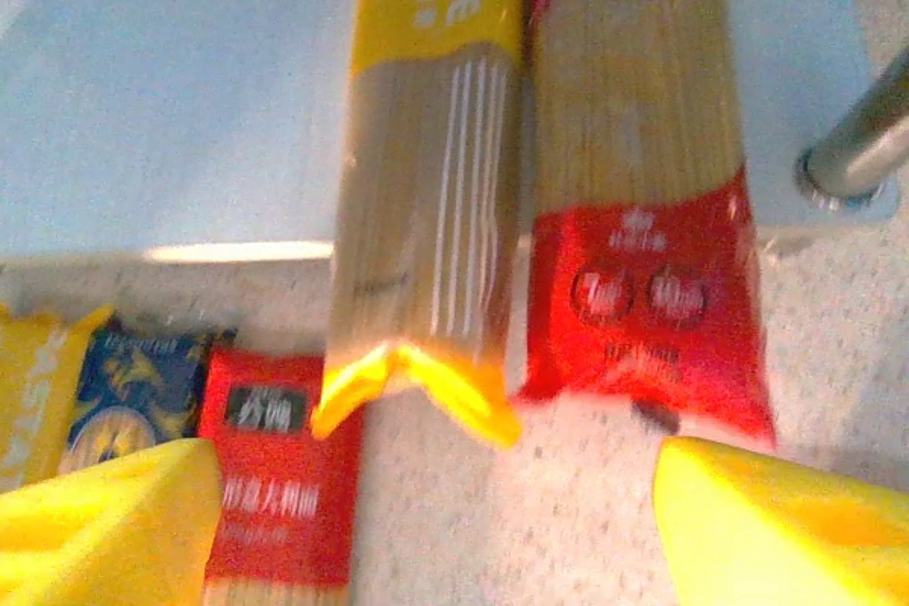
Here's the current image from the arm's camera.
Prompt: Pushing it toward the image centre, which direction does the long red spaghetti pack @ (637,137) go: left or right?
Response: left

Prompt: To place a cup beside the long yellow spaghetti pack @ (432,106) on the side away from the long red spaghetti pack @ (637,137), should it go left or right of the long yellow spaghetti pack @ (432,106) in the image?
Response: left

